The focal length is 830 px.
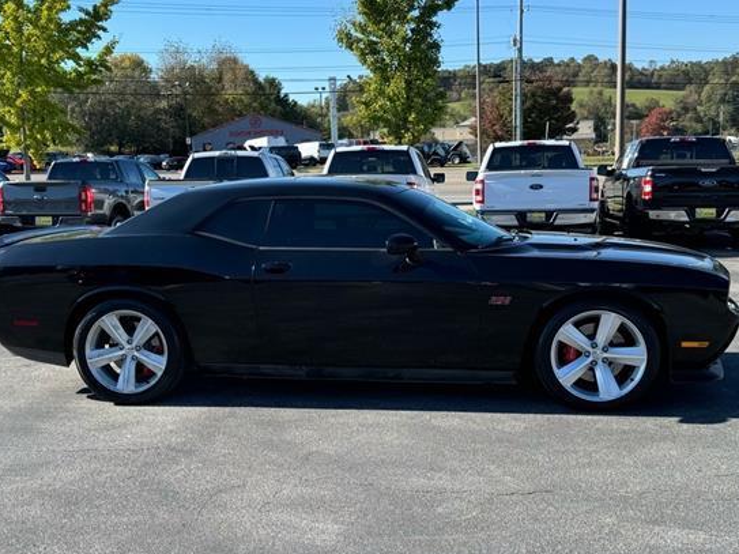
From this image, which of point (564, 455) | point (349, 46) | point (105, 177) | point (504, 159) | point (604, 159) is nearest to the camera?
point (564, 455)

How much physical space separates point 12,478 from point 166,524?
117 centimetres

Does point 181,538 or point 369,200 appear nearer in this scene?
point 181,538

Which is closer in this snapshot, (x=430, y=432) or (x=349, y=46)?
(x=430, y=432)

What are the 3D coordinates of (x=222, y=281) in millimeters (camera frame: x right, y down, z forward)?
(-987, 27, 5573)

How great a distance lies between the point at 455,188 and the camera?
35859mm

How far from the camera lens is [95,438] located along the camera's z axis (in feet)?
16.8

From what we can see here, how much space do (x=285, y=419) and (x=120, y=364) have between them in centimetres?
134

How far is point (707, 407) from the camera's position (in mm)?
5421

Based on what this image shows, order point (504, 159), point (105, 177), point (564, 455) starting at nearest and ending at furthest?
point (564, 455) → point (504, 159) → point (105, 177)

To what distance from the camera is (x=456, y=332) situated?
5.36m

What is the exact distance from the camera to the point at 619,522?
381 centimetres

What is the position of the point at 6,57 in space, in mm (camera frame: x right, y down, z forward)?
(-10659, -6427, 24297)

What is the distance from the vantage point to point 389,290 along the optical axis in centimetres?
539

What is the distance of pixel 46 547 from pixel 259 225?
264cm

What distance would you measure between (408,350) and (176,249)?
1.74 m

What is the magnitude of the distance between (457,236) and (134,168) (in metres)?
12.9

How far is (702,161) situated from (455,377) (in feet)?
38.4

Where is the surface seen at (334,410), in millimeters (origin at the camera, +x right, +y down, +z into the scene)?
(-237, 894, 5566)

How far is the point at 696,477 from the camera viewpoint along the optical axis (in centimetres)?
429

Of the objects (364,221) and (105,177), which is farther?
(105,177)

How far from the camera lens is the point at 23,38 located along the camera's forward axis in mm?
24339

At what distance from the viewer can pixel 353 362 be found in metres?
5.53
